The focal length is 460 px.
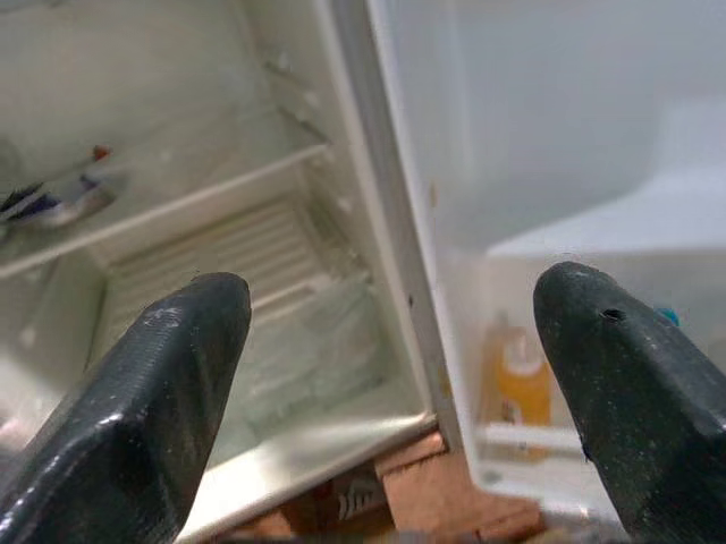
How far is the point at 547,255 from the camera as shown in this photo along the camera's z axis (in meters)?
0.313

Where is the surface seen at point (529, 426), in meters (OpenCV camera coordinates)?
(0.158, 0.152, 0.440)

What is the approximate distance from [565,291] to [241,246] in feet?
1.978

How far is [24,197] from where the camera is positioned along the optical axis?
0.504m

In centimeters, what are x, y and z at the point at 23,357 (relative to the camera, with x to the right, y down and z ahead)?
(-34.6, 8.9, 45.9)

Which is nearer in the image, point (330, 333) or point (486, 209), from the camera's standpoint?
point (486, 209)

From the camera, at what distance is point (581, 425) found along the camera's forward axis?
8.3 cm

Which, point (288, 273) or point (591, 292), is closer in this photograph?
point (591, 292)

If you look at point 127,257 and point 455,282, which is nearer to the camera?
point 455,282

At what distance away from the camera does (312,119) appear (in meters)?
0.489

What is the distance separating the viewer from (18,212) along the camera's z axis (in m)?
0.482

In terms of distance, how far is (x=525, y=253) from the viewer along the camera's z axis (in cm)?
31.9

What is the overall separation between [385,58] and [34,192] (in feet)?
1.532

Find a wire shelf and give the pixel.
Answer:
(227, 254)

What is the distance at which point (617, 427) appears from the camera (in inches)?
2.84

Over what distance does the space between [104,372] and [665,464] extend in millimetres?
78

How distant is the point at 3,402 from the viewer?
1.373ft

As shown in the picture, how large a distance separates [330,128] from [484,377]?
0.282m
